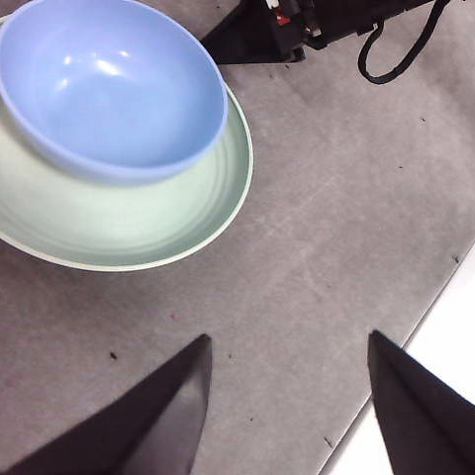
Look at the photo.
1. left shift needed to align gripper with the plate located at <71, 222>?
Yes
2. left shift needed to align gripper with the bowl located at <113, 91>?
Yes
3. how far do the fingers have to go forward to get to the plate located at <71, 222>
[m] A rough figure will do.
About 0.16m
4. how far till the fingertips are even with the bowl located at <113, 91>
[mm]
About 226mm
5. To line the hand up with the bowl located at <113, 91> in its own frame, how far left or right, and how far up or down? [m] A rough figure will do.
Left 0.13m; up 0.06m
